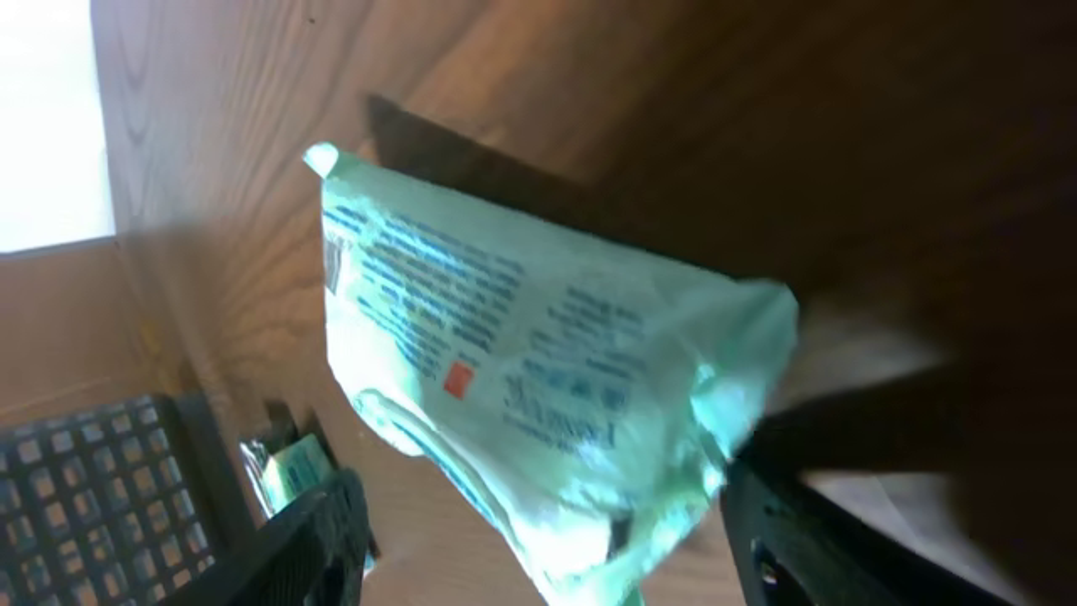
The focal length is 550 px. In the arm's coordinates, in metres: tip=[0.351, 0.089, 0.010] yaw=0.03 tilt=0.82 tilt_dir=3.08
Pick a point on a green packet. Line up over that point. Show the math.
Green packet: at (539, 388)
Spot straight below the gripper: (532, 500)
Gap right in the picture ~ 0.002 m
Gap up in the picture ~ 0.023 m
Picture right, in the arm's axes = (cos(yaw), sin(yaw)) = (cos(0.03), sin(0.03)) = (1.000, 0.030)
Picture up, in the arm's axes = (-sin(yaw), cos(yaw)) = (-0.030, 1.000)
Move = gap right * picture right + gap up * picture up = 0.002 * (1.000, 0.030) + 0.023 * (-0.030, 1.000) = (0.001, 0.023) m
New position = tip + move = (0.351, 0.089) + (0.001, 0.023) = (0.352, 0.112) m
Distance to move = sqrt(0.001**2 + 0.023**2) = 0.023 m
Lined up to begin with (within 0.02 m)? 0.023 >= 0.02, so no
